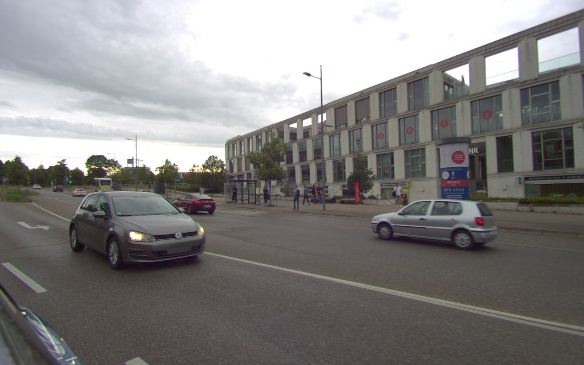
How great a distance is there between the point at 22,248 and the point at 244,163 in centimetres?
6458

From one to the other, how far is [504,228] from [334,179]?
3962 cm

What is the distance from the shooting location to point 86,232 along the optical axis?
667 centimetres

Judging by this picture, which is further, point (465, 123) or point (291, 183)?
point (291, 183)

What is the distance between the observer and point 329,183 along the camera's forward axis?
4761cm

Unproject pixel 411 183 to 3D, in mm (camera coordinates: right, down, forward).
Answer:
(14609, 255, 35863)

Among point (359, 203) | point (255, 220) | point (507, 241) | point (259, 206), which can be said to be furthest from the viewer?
point (259, 206)

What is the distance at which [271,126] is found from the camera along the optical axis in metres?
62.3

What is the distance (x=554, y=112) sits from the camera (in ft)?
83.9

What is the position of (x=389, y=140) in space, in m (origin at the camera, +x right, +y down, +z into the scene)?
(12.98, -4.99, 38.51)

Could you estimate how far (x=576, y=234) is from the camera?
10.7 meters

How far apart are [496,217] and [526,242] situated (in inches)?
32.8

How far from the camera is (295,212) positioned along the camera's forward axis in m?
21.9

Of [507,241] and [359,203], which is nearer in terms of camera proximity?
[507,241]

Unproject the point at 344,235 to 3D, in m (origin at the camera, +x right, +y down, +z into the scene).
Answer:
(2.20, 2.02, 11.73)

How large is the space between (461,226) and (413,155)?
30.2m

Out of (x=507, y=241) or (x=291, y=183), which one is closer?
(x=507, y=241)

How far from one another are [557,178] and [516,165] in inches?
123

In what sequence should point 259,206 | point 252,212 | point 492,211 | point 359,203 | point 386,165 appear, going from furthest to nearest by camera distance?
point 386,165 > point 259,206 > point 359,203 > point 252,212 > point 492,211

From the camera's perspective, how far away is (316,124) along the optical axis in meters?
50.6

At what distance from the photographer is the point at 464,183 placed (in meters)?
15.7

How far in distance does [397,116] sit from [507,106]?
11667mm

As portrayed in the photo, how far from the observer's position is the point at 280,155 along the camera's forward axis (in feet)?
88.1
